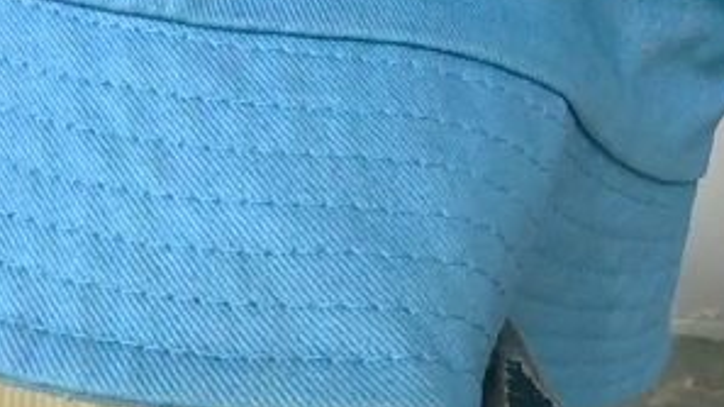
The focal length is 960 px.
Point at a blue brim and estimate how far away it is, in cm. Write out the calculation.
Position in the image: (59, 198)
Edge pixels: (111, 402), (209, 29)
Apparent size = sqrt((209 - 111)**2 + (402 - 29)**2) = 386 px
Real size ~ 4.7 cm
Distance from the camera = focal length * real size / apparent size = 960 * 4.7 / 386 = 11.7 cm
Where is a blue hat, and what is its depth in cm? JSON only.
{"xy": [223, 30], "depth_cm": 11.9}
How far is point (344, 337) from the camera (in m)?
0.11
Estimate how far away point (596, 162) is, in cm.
15.9
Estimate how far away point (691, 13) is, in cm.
16.8
